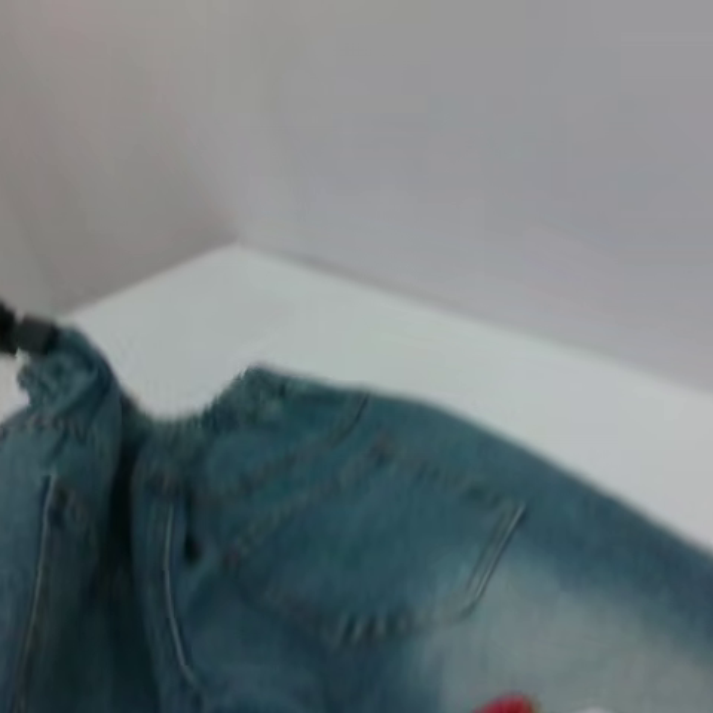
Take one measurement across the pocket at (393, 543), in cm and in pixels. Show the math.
Physical span ≈ 12.4 cm
Edges: (282, 615), (491, 482)
Apparent span = √((491 − 282)² + (615 − 482)²) = 248 px
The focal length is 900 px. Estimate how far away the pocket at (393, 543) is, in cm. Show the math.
Depth = focal length × physical span / apparent span = 900 × 12.4 / 248 = 45.0 cm
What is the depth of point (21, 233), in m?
1.257
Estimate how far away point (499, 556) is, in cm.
40.4
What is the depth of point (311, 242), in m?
0.781
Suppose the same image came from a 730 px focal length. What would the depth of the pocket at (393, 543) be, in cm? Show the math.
Depth = focal length × physical span / apparent span = 730 × 12.4 / 248 = 36.5 cm
